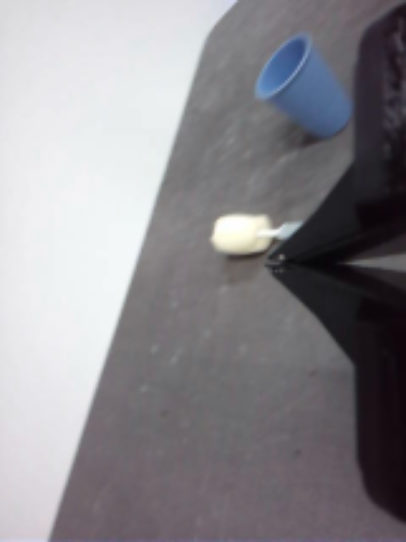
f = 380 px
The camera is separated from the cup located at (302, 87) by 44cm.
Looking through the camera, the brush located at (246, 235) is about 49cm away.
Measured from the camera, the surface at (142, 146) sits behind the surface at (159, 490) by 44cm.
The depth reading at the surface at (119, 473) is 57cm.
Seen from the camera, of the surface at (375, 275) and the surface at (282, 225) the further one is the surface at (282, 225).
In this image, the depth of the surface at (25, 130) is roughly 76cm.
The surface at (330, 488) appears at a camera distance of 32cm.
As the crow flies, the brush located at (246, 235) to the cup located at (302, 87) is 18cm.
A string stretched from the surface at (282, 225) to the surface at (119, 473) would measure 43cm.
